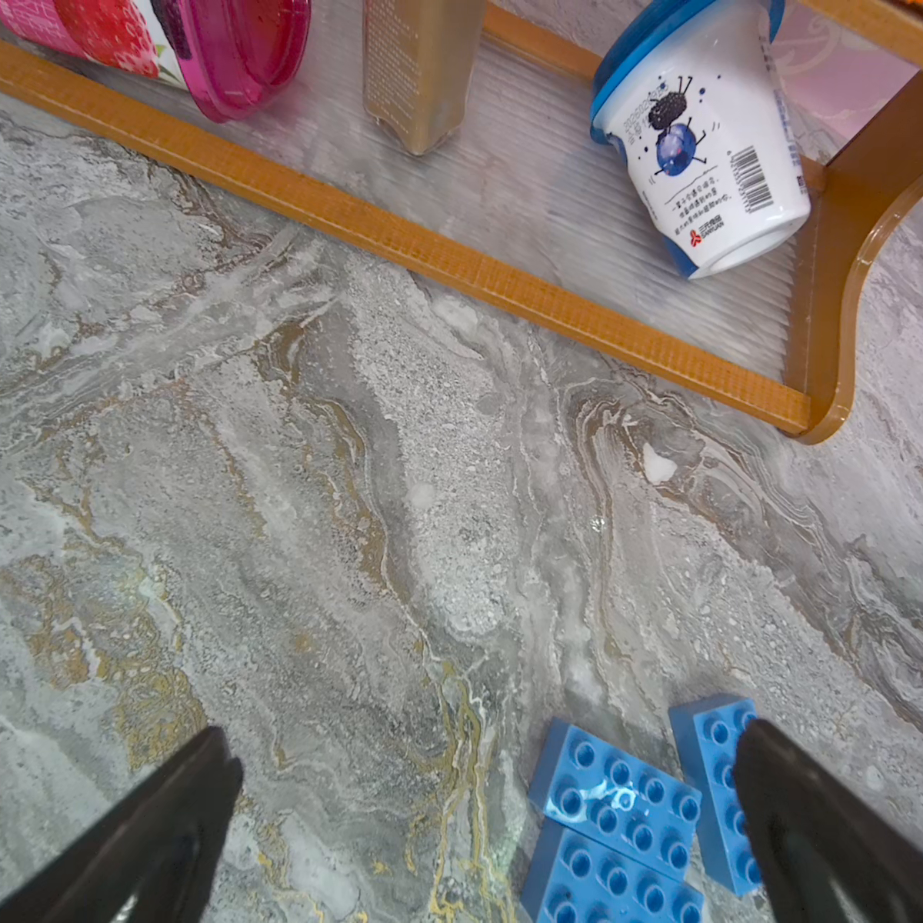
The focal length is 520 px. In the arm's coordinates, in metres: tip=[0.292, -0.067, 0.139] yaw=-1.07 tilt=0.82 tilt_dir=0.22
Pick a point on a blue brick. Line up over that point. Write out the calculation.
Blue brick: at (593, 790)
Where the gripper would land: (399, 684)
Error right in the picture ≈ 0.073 m
Error up in the picture ≈ -0.037 m
Picture right, in the arm's axes = (cos(yaw), sin(yaw)) = (cos(-1.07), sin(-1.07)) = (0.480, -0.877)
Picture up, in the arm's axes = (-sin(yaw), cos(yaw)) = (0.877, 0.480)
Move = error right × picture right + error up × picture up = 0.073 × (0.480, -0.877) + (-0.037) × (0.877, 0.480) = (0.003, -0.082) m
New position = tip + move = (0.292, -0.067) + (0.003, -0.082) = (0.295, -0.149) m
Distance to move = √(0.003² + (-0.082)²) = 0.082 m
Lined up to begin with (within 0.02 m)? 0.082 ≥ 0.02, so no
